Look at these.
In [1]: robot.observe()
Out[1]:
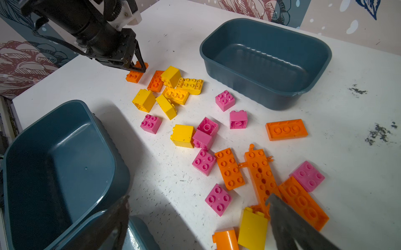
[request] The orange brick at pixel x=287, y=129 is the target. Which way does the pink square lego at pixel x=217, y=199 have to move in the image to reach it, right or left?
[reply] right
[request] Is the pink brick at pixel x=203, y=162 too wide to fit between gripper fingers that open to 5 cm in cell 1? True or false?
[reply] false
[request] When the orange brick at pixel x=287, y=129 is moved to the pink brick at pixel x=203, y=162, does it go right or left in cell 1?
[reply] left
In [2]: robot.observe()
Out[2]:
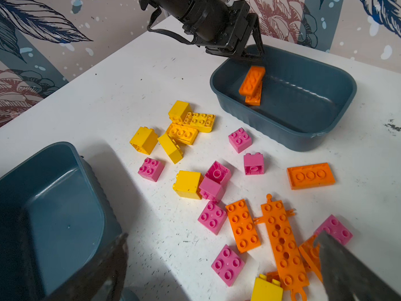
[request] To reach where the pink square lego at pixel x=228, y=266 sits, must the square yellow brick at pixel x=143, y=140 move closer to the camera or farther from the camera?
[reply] closer
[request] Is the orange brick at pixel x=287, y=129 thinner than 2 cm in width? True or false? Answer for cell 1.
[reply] false
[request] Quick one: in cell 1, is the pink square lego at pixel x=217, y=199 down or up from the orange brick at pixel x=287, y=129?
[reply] down
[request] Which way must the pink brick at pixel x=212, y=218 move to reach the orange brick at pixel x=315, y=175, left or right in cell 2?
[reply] right
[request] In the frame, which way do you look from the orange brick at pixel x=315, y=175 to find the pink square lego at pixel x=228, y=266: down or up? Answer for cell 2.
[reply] down
